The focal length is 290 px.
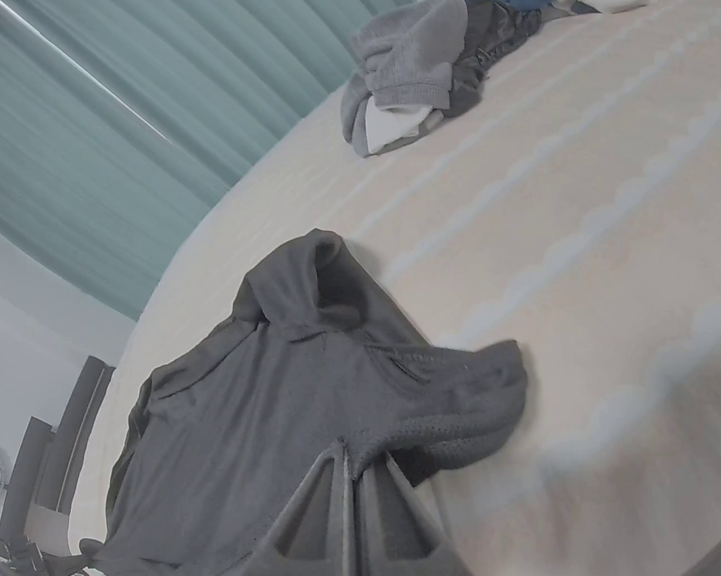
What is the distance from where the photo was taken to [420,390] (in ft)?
0.444

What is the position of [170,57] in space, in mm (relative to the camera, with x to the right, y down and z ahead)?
(-924, -1160, 1026)

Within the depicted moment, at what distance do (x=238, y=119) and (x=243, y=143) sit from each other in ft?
0.433

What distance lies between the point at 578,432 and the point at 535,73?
0.338 metres

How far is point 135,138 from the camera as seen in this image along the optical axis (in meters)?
1.246

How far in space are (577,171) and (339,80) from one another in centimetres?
151.0

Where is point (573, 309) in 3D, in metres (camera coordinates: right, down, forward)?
(0.100, 0.009, 0.118)

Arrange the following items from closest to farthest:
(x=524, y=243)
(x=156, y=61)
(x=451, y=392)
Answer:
(x=451, y=392), (x=524, y=243), (x=156, y=61)

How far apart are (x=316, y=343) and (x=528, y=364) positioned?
0.145 meters

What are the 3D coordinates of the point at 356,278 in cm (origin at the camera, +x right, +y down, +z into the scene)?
(-0.3, -0.7, 20.5)

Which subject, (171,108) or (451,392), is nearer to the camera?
(451,392)

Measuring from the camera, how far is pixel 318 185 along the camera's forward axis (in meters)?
0.421

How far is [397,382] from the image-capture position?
0.147m

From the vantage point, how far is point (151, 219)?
1595 millimetres

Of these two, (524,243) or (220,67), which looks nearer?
(524,243)

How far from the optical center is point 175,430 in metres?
0.269

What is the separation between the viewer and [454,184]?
8.73 inches

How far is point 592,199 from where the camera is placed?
137 millimetres

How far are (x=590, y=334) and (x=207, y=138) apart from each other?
1771mm

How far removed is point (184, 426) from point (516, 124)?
439mm

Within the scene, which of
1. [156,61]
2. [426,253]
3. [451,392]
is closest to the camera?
[451,392]

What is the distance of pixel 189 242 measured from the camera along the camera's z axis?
1192 millimetres

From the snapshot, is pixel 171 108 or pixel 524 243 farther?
pixel 171 108
